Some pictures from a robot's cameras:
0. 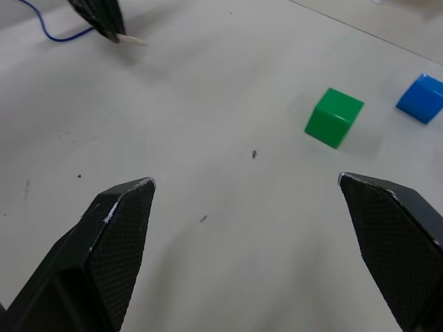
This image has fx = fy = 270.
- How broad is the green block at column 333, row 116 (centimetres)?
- 2.9 centimeters
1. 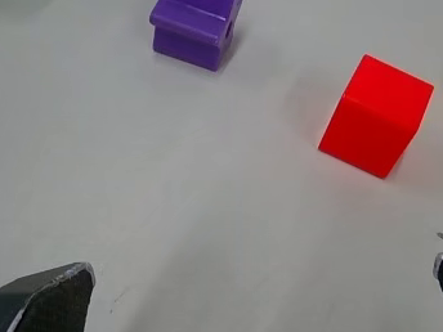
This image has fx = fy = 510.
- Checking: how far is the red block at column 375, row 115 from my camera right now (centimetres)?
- 18.3 centimeters
